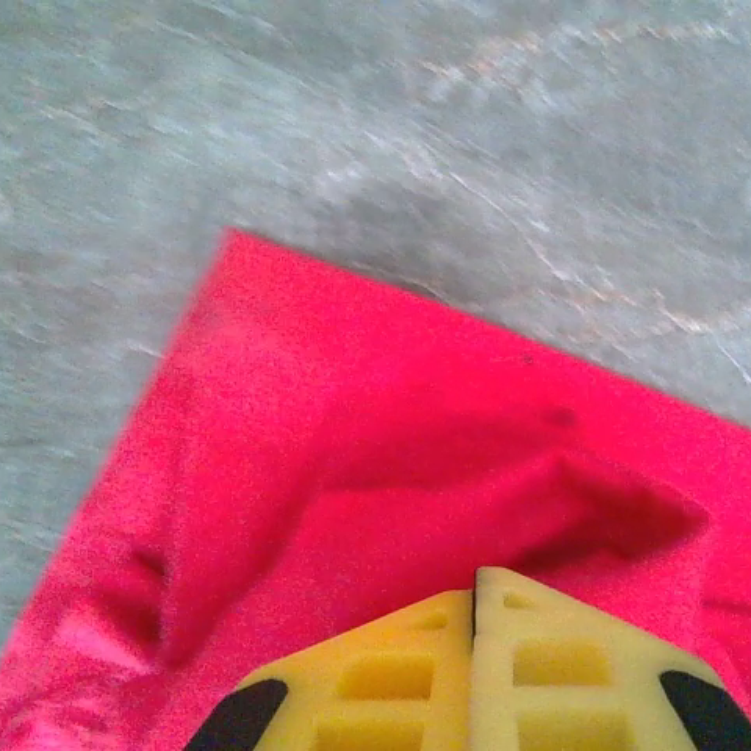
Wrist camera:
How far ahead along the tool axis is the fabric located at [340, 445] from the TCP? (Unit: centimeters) 5.0
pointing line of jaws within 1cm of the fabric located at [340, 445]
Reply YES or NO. NO
